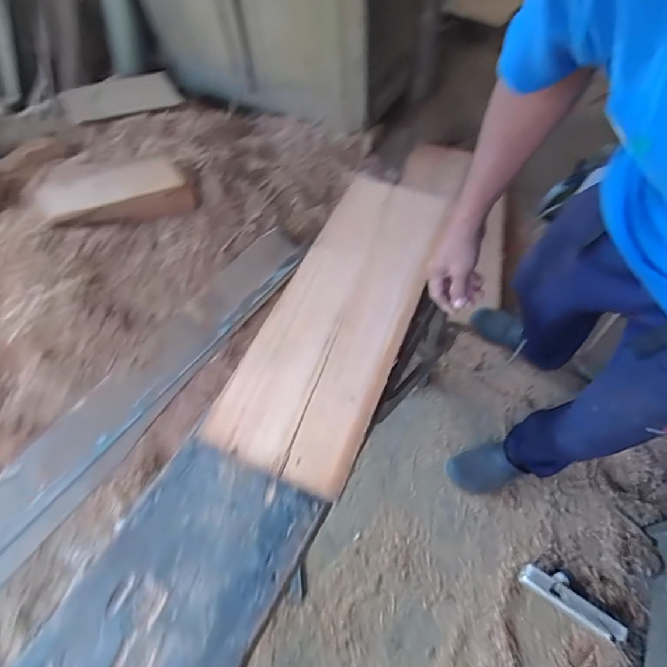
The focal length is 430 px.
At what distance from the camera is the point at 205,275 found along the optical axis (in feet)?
4.015

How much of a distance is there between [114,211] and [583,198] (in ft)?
3.827

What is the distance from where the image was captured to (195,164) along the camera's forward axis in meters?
1.361

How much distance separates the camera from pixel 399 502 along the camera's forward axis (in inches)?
43.74

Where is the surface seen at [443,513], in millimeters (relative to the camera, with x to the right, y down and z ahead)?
(282, 461, 1106)

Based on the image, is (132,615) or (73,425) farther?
(73,425)

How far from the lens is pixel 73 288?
3.605 feet

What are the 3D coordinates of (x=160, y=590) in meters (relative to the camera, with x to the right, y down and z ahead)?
(-0.241, 0.358, 0.602)

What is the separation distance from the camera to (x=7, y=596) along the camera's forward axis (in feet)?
3.246

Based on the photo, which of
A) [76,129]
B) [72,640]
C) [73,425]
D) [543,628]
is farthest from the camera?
[76,129]

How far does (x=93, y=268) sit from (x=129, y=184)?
34.8cm

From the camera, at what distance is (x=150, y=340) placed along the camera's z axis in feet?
3.757

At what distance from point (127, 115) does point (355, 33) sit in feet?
3.000

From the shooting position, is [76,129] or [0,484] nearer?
[0,484]

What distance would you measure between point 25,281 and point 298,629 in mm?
1074

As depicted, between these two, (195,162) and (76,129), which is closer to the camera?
(195,162)

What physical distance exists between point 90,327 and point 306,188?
32.46 inches

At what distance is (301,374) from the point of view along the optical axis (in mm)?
761

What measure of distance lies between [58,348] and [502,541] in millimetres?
1199

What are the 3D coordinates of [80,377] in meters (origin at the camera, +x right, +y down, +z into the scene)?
(-0.644, 0.111, 1.101)

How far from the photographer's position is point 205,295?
120.2 cm

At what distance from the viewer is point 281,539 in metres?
0.629

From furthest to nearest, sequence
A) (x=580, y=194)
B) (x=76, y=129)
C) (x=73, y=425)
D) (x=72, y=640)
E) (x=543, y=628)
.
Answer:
1. (x=76, y=129)
2. (x=73, y=425)
3. (x=543, y=628)
4. (x=580, y=194)
5. (x=72, y=640)
